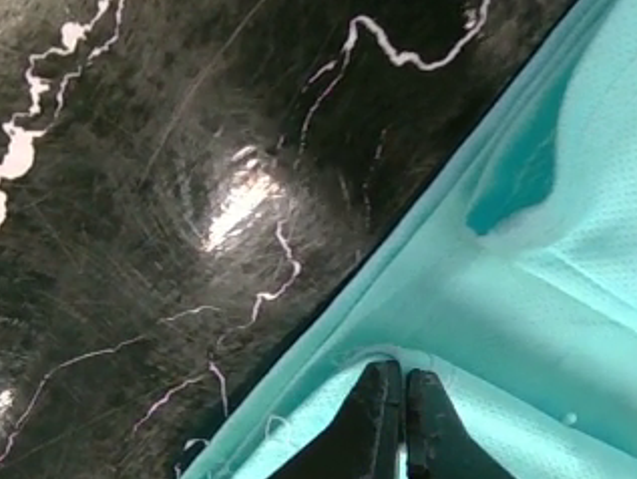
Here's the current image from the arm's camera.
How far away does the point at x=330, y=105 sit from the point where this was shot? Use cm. I'd estimate 14.7 cm.
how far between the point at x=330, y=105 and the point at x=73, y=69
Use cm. Looks like 4.5 cm.
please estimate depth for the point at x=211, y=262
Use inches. About 6.6 in.
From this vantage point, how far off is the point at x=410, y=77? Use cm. About 14.3 cm from the camera.
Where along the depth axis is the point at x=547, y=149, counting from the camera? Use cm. Depth: 14.6 cm.
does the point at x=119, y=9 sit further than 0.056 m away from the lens Yes.
